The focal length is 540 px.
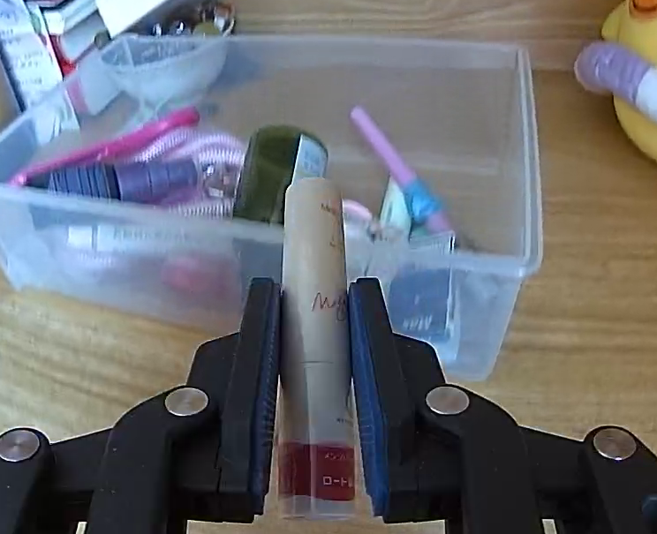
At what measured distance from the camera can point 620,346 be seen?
0.214 metres

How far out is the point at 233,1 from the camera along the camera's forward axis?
39.9cm

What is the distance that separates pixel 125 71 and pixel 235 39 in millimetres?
88

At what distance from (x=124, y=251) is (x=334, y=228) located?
11.8cm

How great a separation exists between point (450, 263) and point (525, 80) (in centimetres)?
12.1

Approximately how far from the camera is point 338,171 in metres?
0.319

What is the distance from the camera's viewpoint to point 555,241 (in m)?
0.263

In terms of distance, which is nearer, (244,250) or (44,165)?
(244,250)

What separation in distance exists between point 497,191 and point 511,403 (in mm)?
132

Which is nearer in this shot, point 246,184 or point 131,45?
point 246,184

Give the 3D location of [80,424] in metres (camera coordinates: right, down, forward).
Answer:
(-0.105, 0.073, 0.214)

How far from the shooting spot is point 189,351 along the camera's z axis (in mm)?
241

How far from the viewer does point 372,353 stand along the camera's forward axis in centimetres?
9.6

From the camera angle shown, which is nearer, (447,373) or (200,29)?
(447,373)

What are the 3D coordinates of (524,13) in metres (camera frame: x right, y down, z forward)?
(0.149, -0.182, 0.355)

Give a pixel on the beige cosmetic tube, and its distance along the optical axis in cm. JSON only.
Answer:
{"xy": [314, 327], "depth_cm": 11.3}

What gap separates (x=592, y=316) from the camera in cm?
22.8

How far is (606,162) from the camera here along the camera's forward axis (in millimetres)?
300

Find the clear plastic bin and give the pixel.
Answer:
(522, 176)
